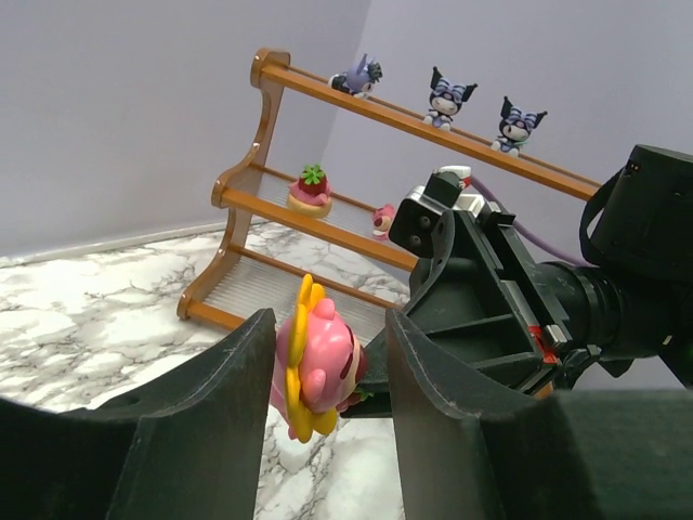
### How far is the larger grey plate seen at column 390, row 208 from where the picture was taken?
This image doesn't seem to have a larger grey plate in it.

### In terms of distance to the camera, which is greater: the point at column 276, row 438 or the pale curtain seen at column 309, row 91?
I don't see any pale curtain in this image.

